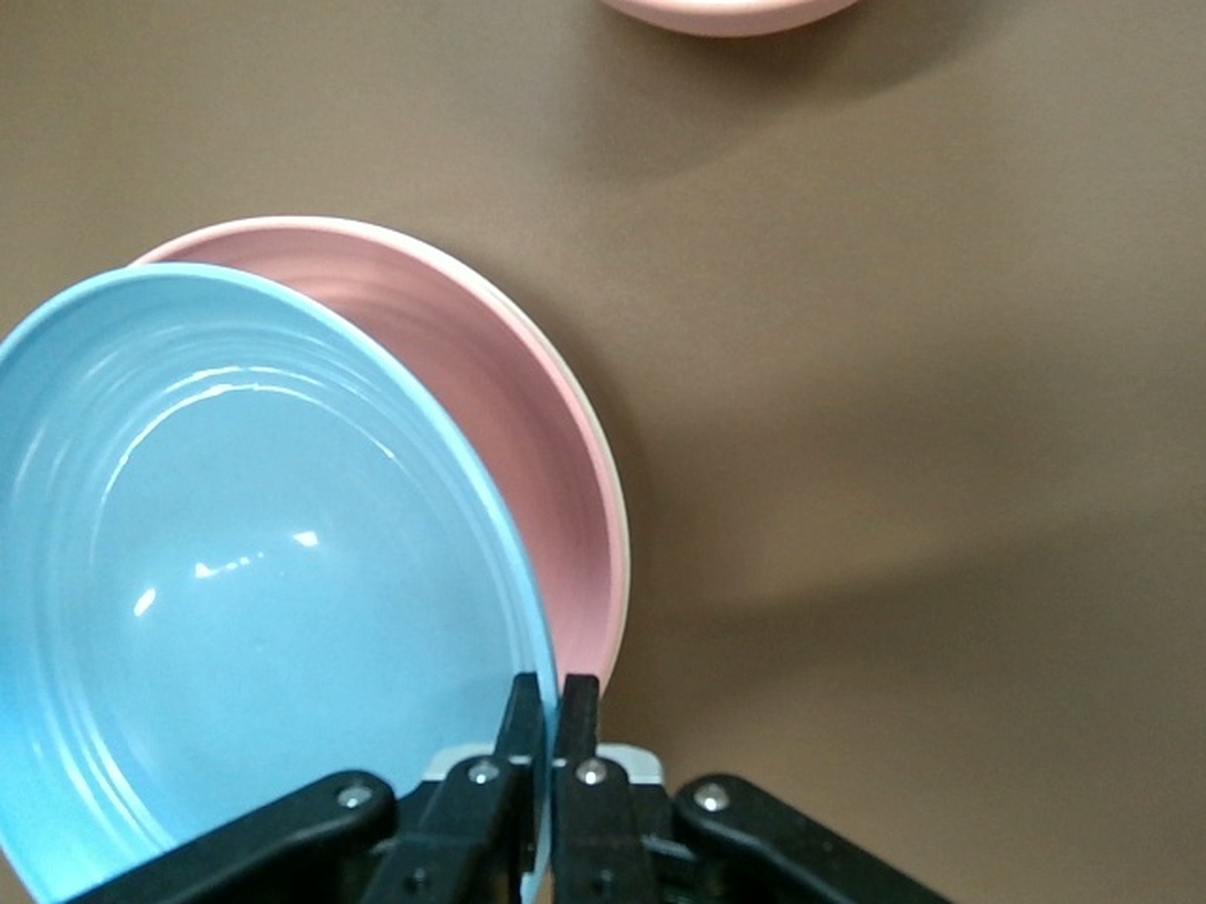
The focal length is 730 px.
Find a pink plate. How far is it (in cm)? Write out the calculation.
Position in the image: (462, 338)
Endpoints: (258, 218), (628, 577)
Apparent span = sqrt((628 - 258)^2 + (577 - 218)^2) = 516 px
Physical span: about 15.0 cm
Depth = focal length * physical span / apparent span = 730 * 15.0 / 516 = 21.2 cm
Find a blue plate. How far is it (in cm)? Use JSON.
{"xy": [270, 588], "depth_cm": 18.6}
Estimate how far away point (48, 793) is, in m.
0.190
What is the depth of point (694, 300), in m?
0.218
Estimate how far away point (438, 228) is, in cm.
23.1
